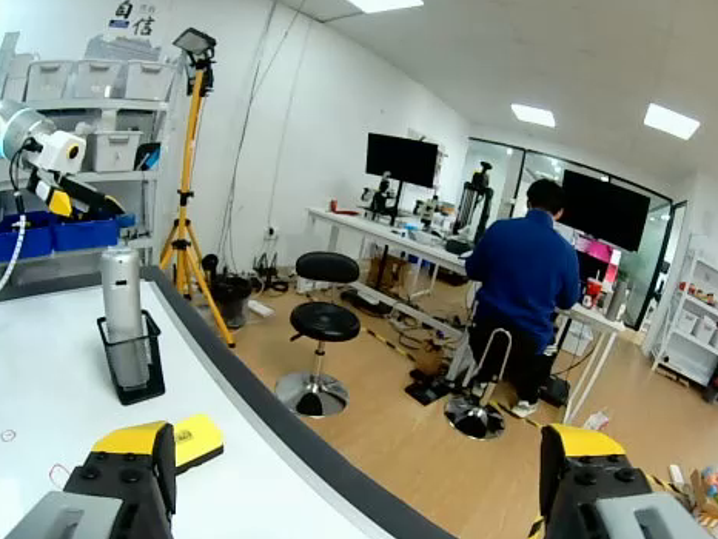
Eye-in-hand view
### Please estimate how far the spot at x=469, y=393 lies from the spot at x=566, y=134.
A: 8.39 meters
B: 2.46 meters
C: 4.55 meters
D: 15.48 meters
C

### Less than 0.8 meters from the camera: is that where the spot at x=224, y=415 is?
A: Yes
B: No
A

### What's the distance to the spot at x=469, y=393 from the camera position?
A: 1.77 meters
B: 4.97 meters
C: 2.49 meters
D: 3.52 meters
A

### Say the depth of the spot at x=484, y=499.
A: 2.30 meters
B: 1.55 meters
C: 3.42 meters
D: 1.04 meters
D

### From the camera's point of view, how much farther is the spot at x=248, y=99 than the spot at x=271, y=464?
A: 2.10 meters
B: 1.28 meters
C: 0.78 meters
A

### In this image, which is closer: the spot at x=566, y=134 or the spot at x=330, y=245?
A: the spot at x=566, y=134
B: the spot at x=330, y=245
B

